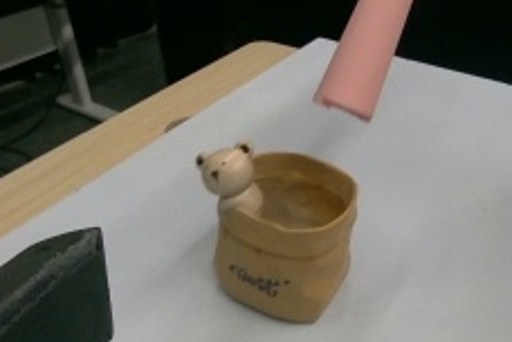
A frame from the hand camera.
(1) Suppose the photo is turned upside down. Does the pink handle end up nearer the top than the tan cup? Format: JSON
Solution: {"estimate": "no"}
(2) Pushing the pink handle from its right side in the image, would it travel toward the edge or the middle of the photo? Format: JSON
Solution: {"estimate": "the middle"}
(3) Which is safer from a crop that removes the bottom part of the photo, the tan cup or the pink handle? Format: JSON
Solution: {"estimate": "the pink handle"}
(4) If the pink handle were knocked straight sideways toward the closer of the photo's left and right edges, which edge would it head for, right or left? Format: JSON
Solution: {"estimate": "right"}
